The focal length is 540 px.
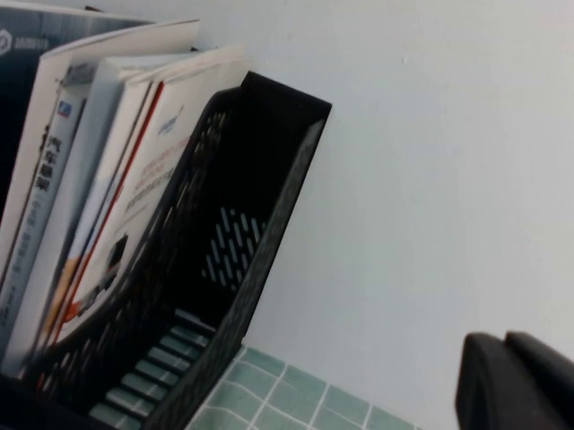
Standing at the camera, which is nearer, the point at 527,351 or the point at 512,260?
the point at 527,351

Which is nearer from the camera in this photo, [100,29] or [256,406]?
[100,29]

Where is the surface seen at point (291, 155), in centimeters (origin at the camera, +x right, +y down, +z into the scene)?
(1.0, -6.5, 52.8)

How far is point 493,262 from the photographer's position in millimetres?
512

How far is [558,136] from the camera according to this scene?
0.459 meters

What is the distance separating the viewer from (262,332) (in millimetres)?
606

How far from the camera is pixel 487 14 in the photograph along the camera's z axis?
443 mm

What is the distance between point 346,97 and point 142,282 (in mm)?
247

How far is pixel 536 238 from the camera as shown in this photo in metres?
0.493

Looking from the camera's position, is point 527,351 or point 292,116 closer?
point 527,351

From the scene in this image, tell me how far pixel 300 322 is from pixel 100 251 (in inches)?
11.21

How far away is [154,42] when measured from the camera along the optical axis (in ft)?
1.293

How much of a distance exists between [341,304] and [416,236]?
0.357 ft

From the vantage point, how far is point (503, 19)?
0.441m

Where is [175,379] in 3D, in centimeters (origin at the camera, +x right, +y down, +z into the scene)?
(-10.4, 15.7, 54.0)

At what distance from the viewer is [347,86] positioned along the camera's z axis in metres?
0.491

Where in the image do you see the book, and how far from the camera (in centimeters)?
(117, 215), 35.3 centimeters

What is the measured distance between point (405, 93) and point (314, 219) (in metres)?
0.150
